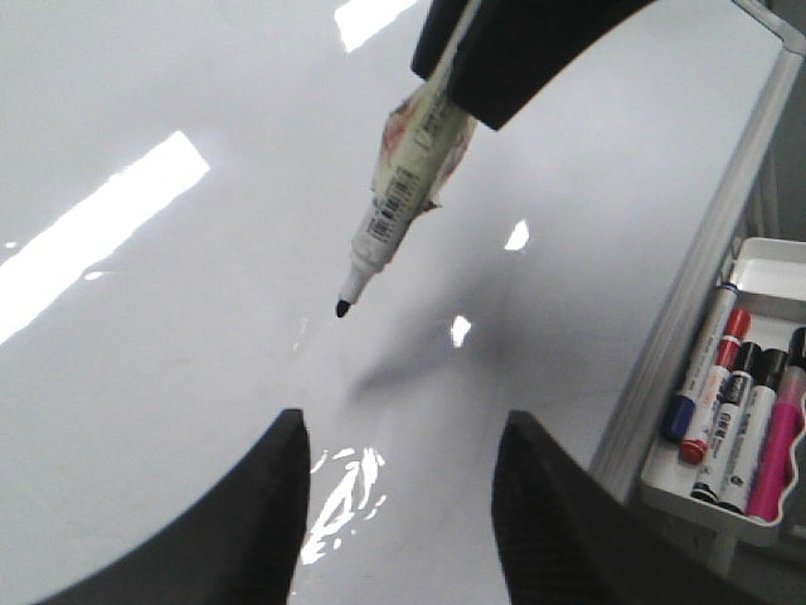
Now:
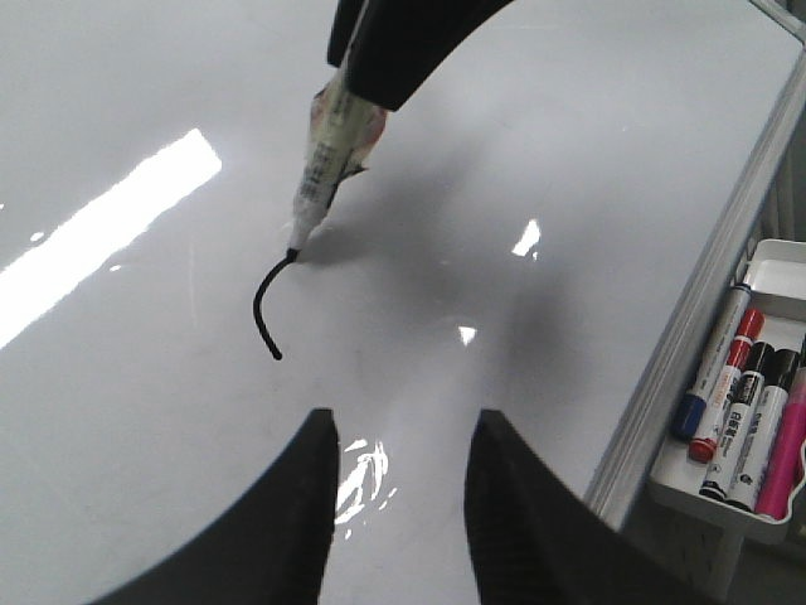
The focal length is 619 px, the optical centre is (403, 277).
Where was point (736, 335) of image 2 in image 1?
[723, 335]
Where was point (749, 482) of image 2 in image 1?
[740, 483]
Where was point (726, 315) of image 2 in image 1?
[712, 315]
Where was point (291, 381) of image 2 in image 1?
[277, 389]
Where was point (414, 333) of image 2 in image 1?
[402, 338]
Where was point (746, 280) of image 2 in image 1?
[732, 279]
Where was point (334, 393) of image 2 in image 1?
[321, 401]
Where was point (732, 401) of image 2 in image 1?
[721, 401]
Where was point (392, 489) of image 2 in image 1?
[381, 498]
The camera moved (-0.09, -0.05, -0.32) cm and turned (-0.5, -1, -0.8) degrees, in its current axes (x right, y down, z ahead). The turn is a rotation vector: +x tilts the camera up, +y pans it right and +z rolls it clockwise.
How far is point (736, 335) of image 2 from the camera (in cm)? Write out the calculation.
Same point in image 1: (723, 335)
Lens distortion: small
With the camera's turn undone = (723, 335) rotated by (0.5, 1, 0.8) degrees = (736, 335)
Disparity in x = 736 - 736 = 0 px, too small to triangulate
Depth by eye ~ 47.8 cm
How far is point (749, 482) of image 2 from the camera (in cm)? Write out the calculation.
Same point in image 1: (740, 483)
Lens distortion: small
With the camera's turn undone = (740, 483) rotated by (0.5, 1, 0.8) degrees = (750, 484)
Disparity in y = 484 - 482 = 2 px, too small to triangulate
Depth by eye ~ 39.1 cm
